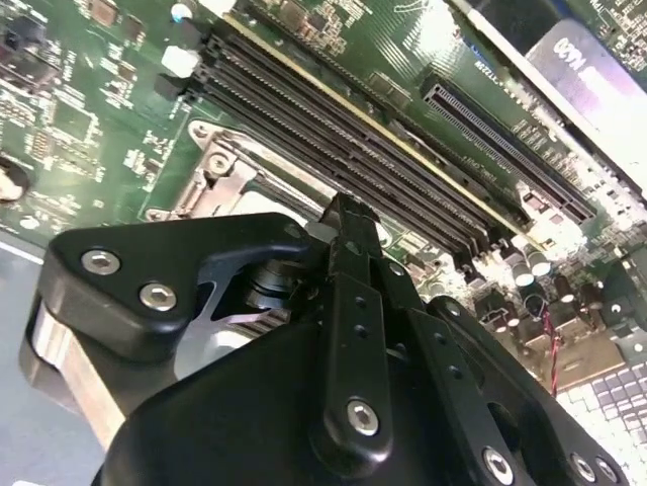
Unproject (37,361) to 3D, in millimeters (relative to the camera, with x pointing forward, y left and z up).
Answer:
(75, 54, -23)

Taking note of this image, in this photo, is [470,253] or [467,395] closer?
[467,395]

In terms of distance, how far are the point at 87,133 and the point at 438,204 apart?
0.151m

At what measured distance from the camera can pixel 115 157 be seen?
17.2 centimetres

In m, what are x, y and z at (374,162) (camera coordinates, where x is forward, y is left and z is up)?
(0.161, -0.021, 0.032)

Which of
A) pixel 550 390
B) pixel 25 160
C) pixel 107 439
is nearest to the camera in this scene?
pixel 107 439

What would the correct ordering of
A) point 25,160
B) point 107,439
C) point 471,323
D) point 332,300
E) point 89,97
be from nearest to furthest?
point 107,439, point 332,300, point 471,323, point 89,97, point 25,160

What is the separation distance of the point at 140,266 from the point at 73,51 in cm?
11.5

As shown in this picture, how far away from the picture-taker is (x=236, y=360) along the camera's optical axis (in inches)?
2.76

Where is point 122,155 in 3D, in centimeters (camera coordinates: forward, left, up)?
(17.1, 8.5, 3.7)

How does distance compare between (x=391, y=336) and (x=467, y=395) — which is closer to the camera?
(x=467, y=395)

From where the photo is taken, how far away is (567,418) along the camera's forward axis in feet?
0.288

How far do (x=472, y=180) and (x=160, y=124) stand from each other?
0.422 ft

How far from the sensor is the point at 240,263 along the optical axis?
0.096m

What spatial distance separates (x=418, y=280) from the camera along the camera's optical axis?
0.680ft

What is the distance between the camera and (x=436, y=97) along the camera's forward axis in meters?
0.133

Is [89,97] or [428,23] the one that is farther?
[89,97]

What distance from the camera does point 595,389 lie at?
0.189 meters

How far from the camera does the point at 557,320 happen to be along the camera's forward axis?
7.98 inches

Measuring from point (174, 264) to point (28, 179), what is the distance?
0.154m

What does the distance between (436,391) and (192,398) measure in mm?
44

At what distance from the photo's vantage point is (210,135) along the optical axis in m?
0.160

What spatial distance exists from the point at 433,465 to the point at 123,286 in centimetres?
6.0
